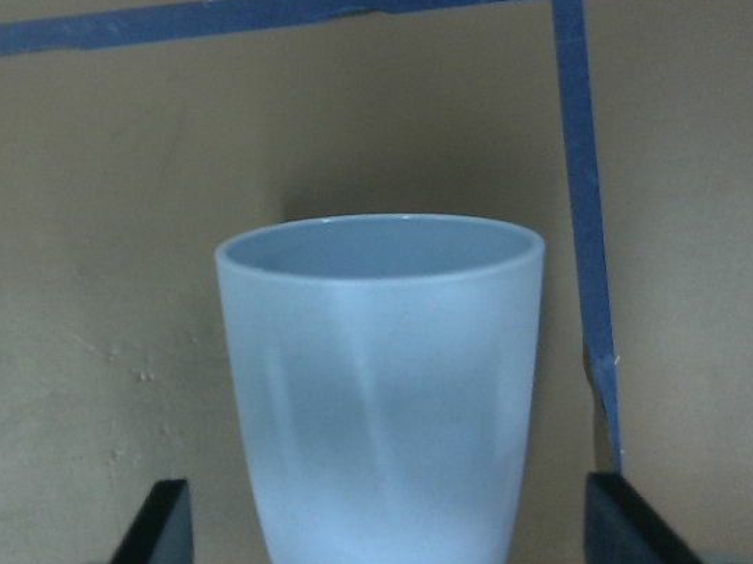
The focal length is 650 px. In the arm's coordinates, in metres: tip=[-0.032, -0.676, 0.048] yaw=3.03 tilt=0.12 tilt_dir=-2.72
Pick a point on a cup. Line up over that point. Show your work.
Cup: pixel (380, 328)
Spot straight below the gripper: (383, 489)
Gap right in the image ~ -0.005 m
Gap up in the image ~ 0.045 m
Image right, in the arm's axes = (cos(yaw), sin(yaw)) = (cos(3.03), sin(3.03)) = (-0.994, 0.111)
Image up, in the arm's axes = (-sin(yaw), cos(yaw)) = (-0.111, -0.994)
Move = gap right * image right + gap up * image up = -0.005 * (-0.994, 0.111) + 0.045 * (-0.111, -0.994) = (0.000, -0.045) m
New position = tip + move = (-0.032, -0.676) + (0.000, -0.045) = (-0.032, -0.721) m
Distance to move = sqrt(0.000**2 + (-0.045)**2) = 0.045 m
Lined up already (within 0.02 m)? 0.045 >= 0.02, so no
